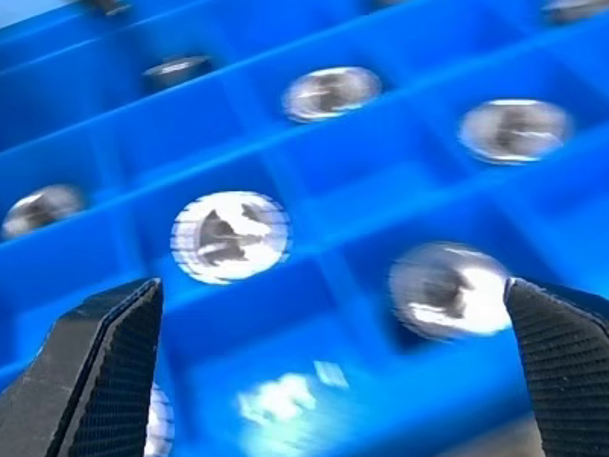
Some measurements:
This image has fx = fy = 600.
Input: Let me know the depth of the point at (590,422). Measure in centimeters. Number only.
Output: 8.1
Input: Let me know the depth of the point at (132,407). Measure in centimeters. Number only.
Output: 8.3
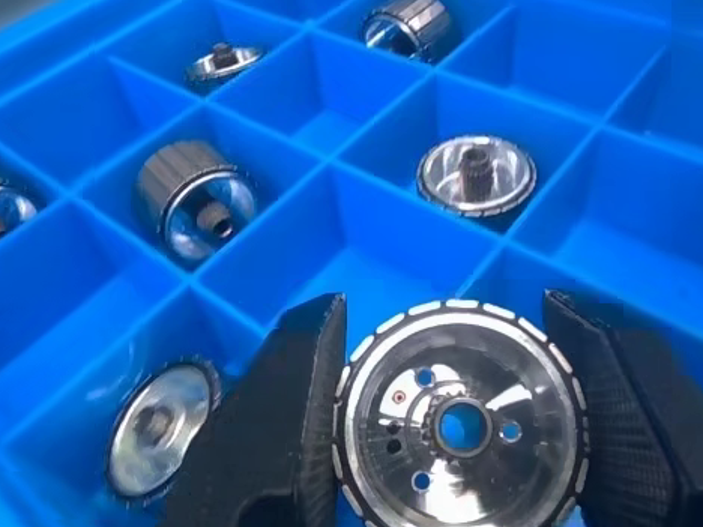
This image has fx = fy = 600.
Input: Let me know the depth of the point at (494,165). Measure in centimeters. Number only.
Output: 17.2
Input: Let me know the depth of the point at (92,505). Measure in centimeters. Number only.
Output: 13.8
